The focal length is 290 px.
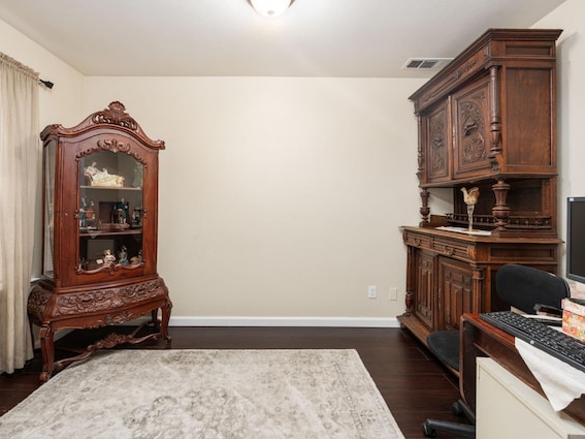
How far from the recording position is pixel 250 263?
3.04 meters

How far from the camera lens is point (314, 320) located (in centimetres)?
304

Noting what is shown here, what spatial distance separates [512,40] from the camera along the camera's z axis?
75.7 inches

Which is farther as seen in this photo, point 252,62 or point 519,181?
point 252,62

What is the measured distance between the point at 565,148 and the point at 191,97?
10.2 ft

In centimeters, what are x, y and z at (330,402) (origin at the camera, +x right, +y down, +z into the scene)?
(23, 113, 181)

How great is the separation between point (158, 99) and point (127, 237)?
1481mm

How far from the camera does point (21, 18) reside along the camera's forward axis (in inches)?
80.8

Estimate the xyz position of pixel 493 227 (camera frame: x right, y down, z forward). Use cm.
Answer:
(166, 7, 246)

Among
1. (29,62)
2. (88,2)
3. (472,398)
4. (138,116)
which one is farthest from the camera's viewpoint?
(138,116)

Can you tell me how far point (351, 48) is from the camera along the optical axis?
245 centimetres

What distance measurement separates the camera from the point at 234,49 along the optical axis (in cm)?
247

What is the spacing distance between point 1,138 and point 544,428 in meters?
3.27

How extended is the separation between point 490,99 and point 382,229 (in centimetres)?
146

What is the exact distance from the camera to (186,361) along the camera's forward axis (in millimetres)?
2262

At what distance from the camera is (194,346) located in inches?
99.8

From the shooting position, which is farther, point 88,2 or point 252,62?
point 252,62

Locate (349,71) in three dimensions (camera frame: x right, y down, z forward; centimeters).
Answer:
(55, -145, 288)

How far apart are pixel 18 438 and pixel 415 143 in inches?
145

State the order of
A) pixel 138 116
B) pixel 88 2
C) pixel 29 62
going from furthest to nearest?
pixel 138 116 > pixel 29 62 > pixel 88 2

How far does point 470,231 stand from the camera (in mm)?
2216

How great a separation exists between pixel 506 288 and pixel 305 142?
2.09 m
